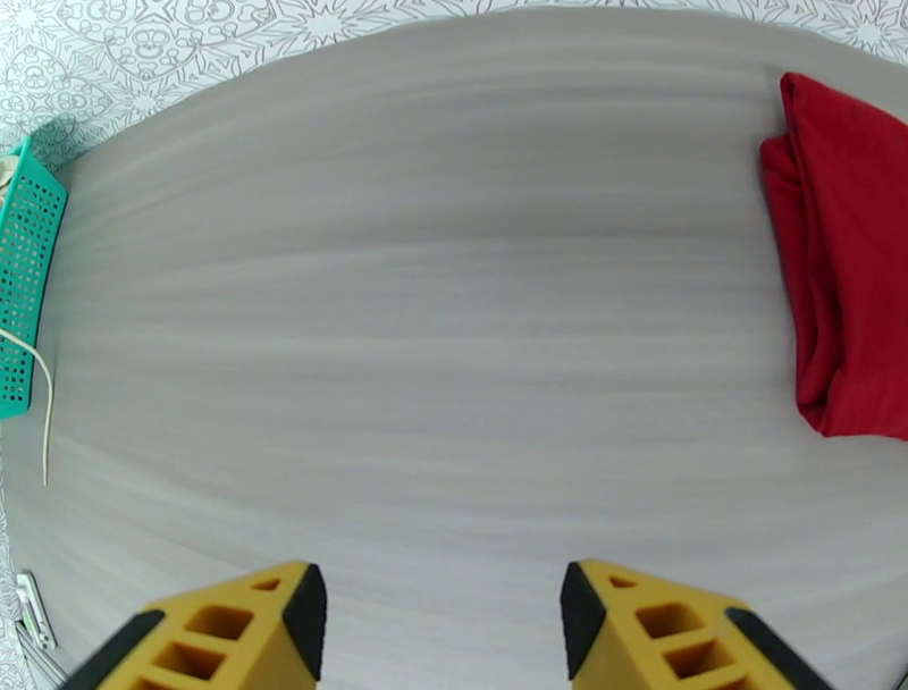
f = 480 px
Along the approach axis only, how far from the fingertips to the cloth at pixel [833, 174]? Tell me briefly.
Answer: About 143 mm.
Distance and direction, both horizontal and vertical, from the gripper's aim to the cloth at pixel [833, 174]? Tell me briefly.
Answer: The move is 203 mm to the right and 88 mm up.
